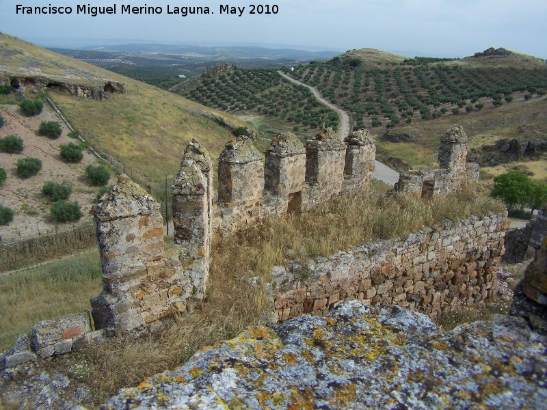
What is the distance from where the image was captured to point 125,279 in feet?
13.1

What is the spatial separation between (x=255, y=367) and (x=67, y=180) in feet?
73.4

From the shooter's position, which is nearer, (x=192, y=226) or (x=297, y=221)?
(x=192, y=226)

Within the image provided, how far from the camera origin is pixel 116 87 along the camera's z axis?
35125 millimetres

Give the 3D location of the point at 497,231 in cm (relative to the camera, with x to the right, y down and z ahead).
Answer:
(457, 55, 784)

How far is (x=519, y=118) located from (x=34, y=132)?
4185 cm

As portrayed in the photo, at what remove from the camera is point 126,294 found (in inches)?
158

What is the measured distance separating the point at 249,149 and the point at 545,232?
944 centimetres

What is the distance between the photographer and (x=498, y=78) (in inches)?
2141

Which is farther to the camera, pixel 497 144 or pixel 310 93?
pixel 310 93

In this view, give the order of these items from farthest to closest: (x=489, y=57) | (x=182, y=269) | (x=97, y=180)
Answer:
(x=489, y=57) > (x=97, y=180) > (x=182, y=269)

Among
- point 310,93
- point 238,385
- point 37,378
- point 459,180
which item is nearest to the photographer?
point 238,385

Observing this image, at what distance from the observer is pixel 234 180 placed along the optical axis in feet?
18.5

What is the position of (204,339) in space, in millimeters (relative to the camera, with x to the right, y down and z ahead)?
(-697, 1349, 3855)

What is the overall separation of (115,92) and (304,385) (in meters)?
37.5

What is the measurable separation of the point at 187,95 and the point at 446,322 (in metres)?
60.1

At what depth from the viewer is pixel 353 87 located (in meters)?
58.2

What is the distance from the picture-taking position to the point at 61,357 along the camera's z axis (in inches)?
148

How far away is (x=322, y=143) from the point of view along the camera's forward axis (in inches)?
266

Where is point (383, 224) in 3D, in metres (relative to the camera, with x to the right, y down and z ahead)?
(1.80, 0.32, 6.30)

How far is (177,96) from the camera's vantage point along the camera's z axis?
43.3 m

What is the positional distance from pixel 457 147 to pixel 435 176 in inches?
37.4

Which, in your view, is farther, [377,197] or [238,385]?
[377,197]
